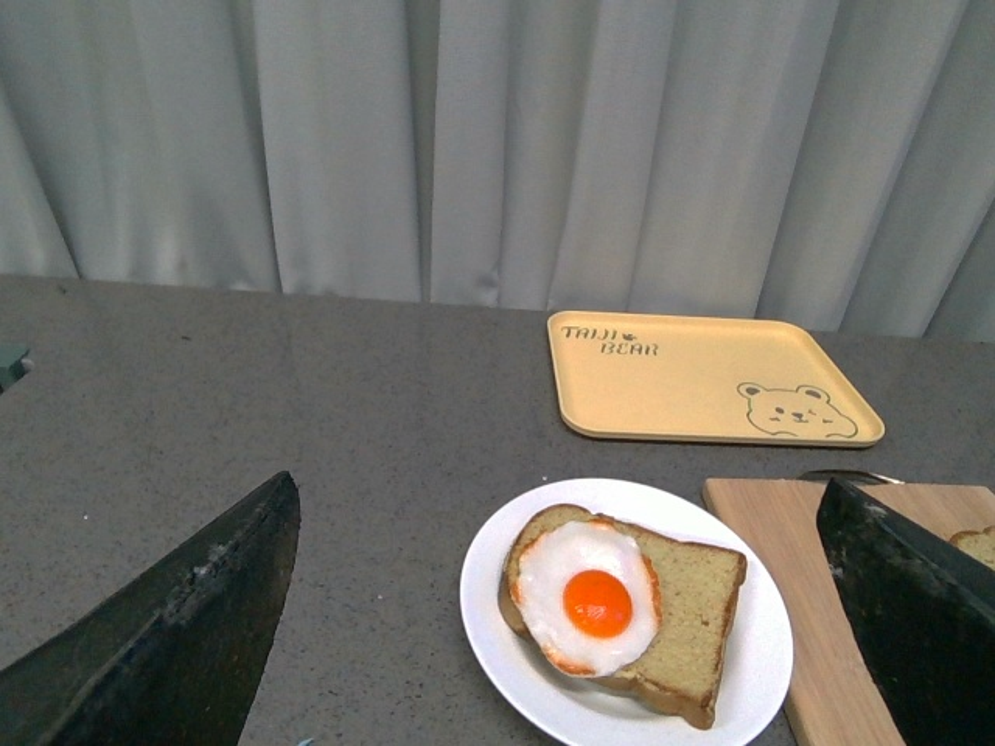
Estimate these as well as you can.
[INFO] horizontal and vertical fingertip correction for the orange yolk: Right: 4.6 centimetres, down: 21.1 centimetres
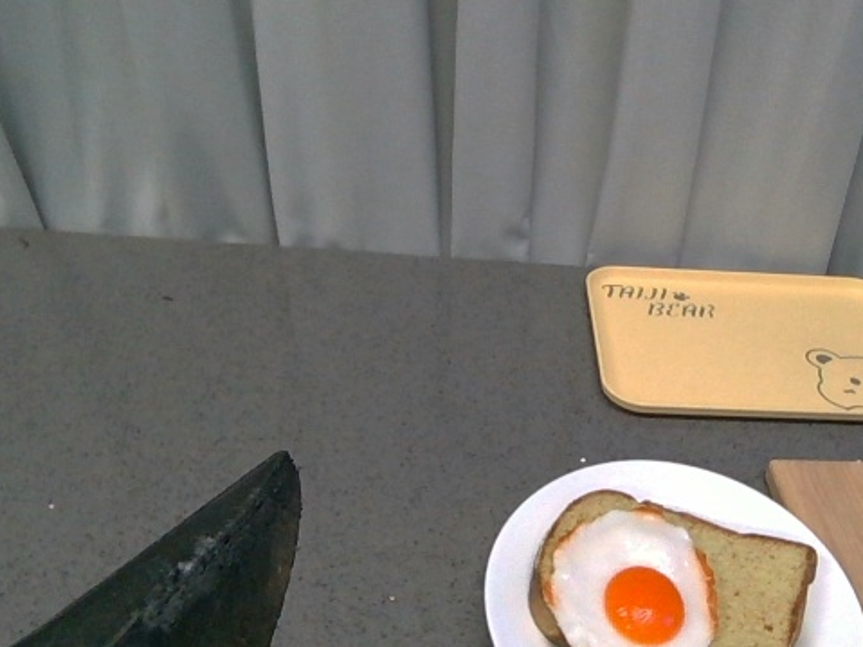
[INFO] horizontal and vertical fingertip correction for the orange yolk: Right: 4.5 centimetres, down: 21.1 centimetres
